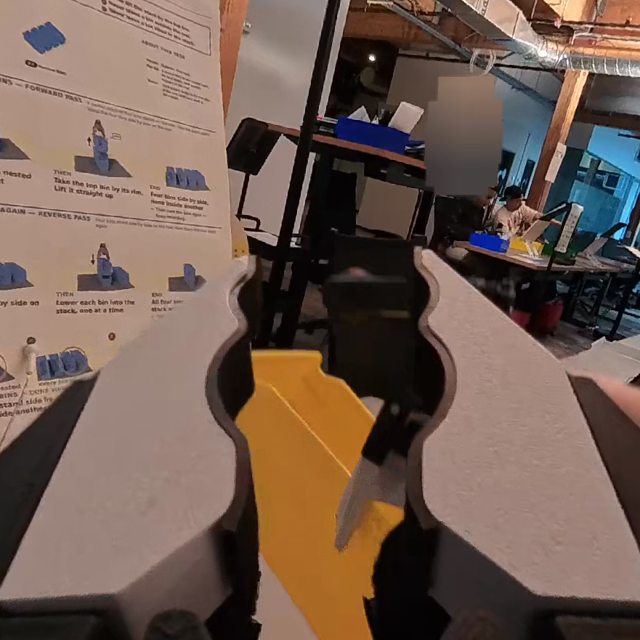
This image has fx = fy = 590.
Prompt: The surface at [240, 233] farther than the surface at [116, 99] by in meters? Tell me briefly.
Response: By about 0.111 meters.

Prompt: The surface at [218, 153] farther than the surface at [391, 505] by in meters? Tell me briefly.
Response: By about 0.234 meters.

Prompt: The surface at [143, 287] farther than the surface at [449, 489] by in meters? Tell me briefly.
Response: By about 0.472 meters.

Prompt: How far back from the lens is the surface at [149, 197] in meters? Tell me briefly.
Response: I'd estimate 0.551 meters.

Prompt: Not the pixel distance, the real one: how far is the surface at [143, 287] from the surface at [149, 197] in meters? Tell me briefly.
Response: roughly 0.084 meters

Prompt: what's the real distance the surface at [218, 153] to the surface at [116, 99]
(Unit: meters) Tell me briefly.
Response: Close to 0.117 meters.

